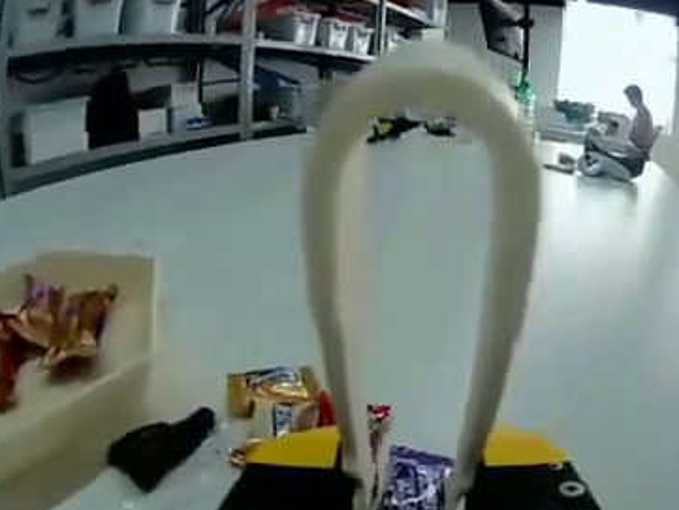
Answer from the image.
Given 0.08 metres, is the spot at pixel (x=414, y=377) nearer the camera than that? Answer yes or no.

no

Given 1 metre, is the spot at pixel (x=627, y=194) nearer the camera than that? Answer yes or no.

yes

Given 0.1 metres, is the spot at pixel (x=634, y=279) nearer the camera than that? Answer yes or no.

no

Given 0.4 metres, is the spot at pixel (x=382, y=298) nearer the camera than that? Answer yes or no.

yes

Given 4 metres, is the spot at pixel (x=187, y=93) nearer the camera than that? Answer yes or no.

yes

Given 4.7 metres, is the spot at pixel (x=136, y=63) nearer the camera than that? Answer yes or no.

yes

